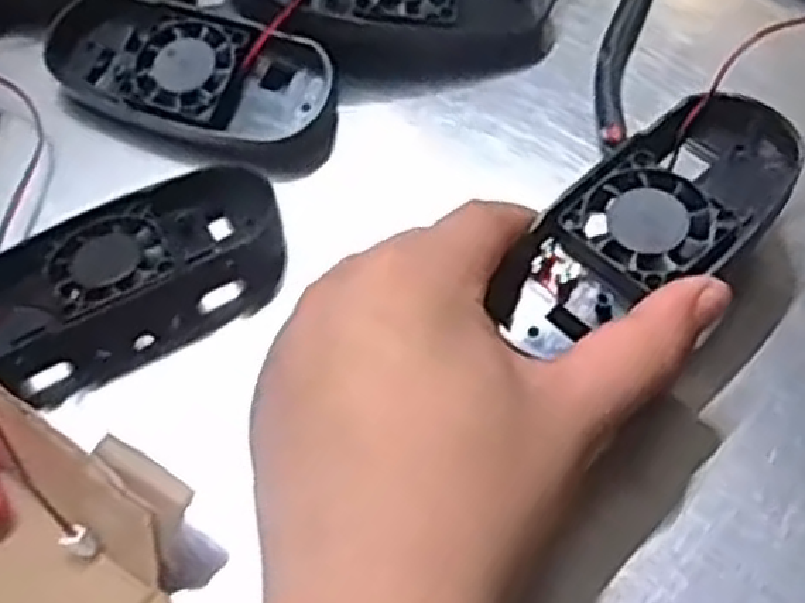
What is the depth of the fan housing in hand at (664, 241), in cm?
30.4
